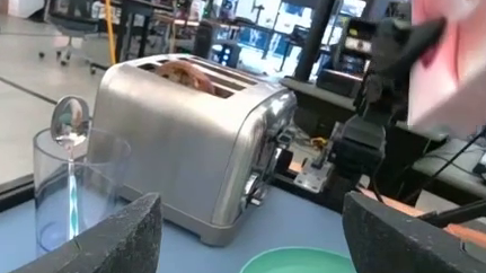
Quick sanity check: is the spoon at (69, 122) closer than 0.2 meters to the end effector tips?
(A) No (B) Yes
A

